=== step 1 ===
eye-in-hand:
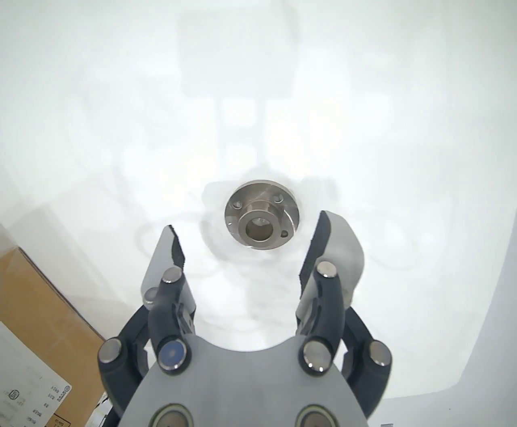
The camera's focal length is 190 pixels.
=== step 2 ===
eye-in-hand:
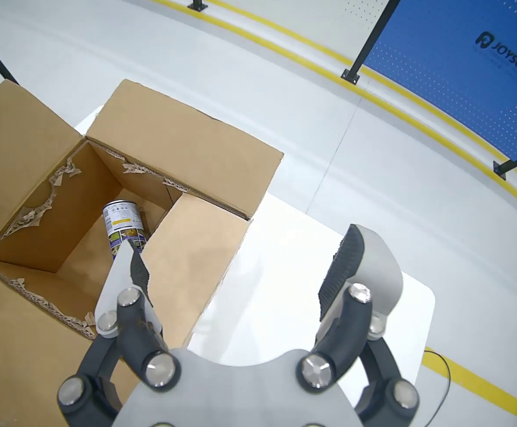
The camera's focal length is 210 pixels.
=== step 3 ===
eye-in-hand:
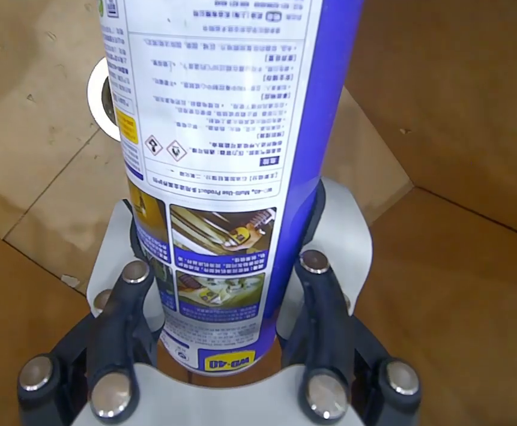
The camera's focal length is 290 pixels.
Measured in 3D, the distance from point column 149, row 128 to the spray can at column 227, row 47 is 1.0 inches.
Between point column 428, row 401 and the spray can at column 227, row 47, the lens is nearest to the spray can at column 227, row 47.
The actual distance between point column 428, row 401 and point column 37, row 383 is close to 5.7 inches.
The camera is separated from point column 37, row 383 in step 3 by 2.5 inches.
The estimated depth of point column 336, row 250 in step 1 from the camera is 3.4 inches.
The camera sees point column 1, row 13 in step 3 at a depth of 4.9 inches.
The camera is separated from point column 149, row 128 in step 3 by 2.4 inches.
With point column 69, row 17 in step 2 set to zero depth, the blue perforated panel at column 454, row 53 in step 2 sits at -10.2 inches.
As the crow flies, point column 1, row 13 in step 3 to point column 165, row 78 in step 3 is 6.3 inches.
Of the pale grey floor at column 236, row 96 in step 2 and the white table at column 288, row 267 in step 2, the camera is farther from the pale grey floor.
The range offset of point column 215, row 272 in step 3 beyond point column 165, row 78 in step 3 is 1.2 inches.
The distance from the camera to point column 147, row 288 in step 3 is 3.3 inches.
